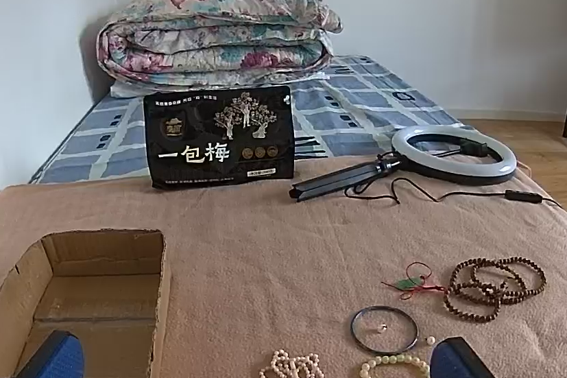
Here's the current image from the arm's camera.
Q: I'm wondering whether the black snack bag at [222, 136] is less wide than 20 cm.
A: Yes
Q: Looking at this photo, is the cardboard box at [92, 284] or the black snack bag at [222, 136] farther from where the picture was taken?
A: black snack bag
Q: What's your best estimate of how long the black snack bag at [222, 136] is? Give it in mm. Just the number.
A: 235
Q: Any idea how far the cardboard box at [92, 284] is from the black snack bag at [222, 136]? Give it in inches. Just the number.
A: 12.3
